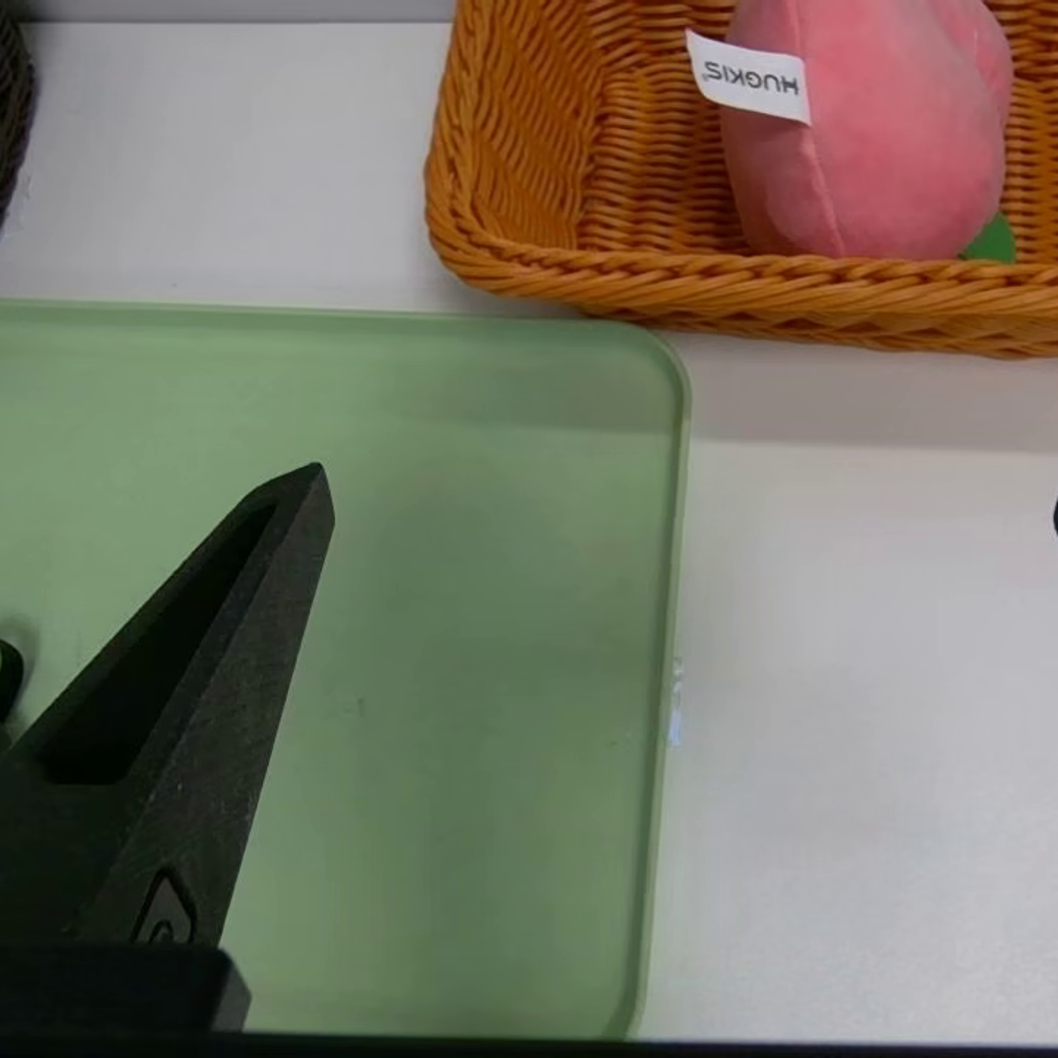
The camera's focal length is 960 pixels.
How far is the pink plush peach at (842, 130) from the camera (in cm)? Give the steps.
Actual span ≈ 8.8 cm
Opposite edges: (722, 130), (1004, 130)
Apparent span = 1004 - 722 = 282 px
Distance from the camera = focal length × actual span / apparent span = 960 × 8.8 / 282 = 30.0 cm
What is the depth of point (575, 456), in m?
0.37
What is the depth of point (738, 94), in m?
0.26
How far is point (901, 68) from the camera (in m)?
0.28
